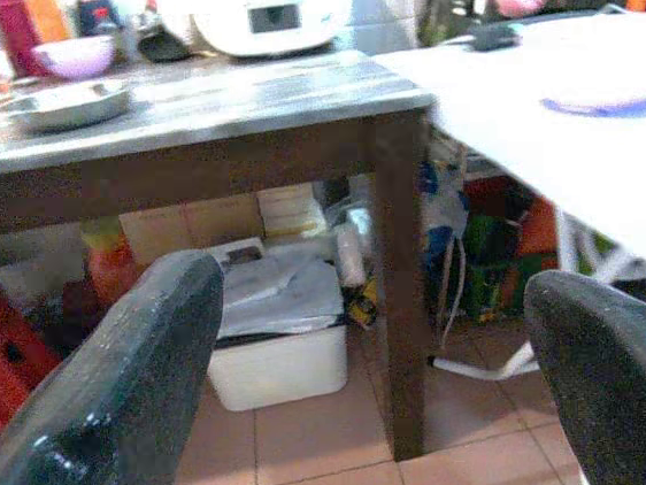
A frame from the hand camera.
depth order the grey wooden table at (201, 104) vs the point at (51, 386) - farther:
the grey wooden table at (201, 104)
